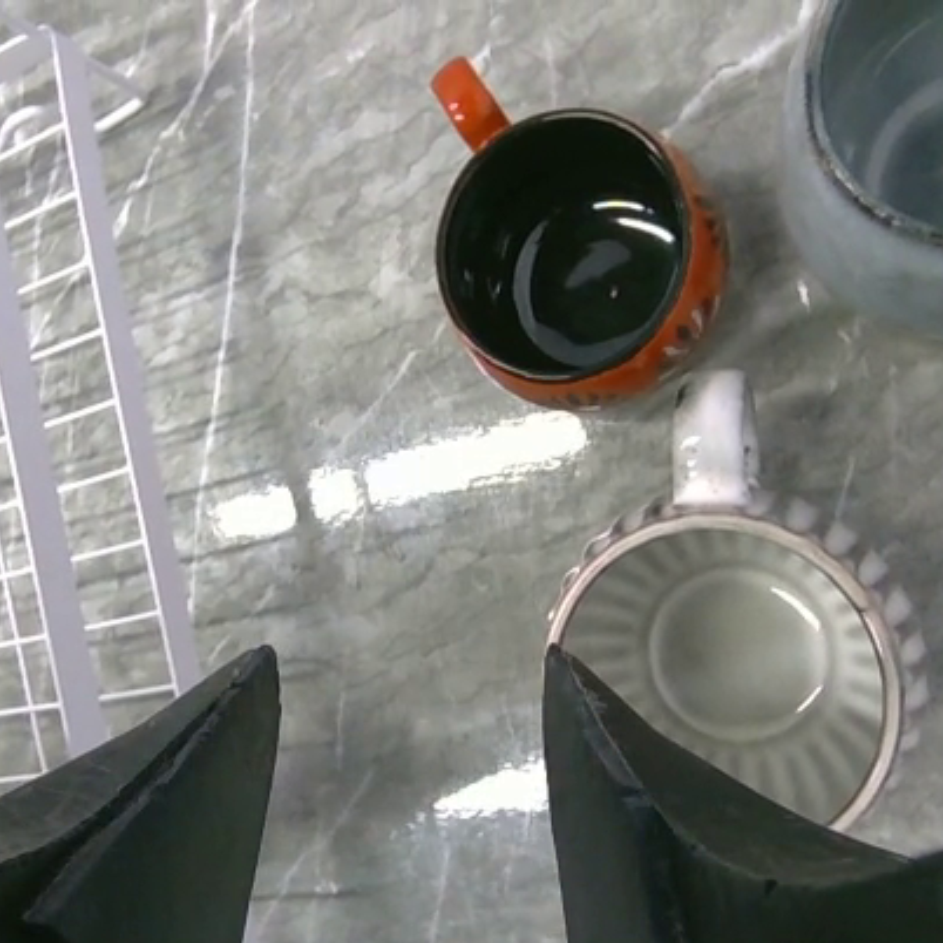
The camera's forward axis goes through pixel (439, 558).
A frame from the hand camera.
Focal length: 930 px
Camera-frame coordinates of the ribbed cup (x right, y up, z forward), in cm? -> (9.5, -3.3, 29.3)
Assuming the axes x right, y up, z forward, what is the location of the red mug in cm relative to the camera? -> (4.3, 9.9, 29.3)
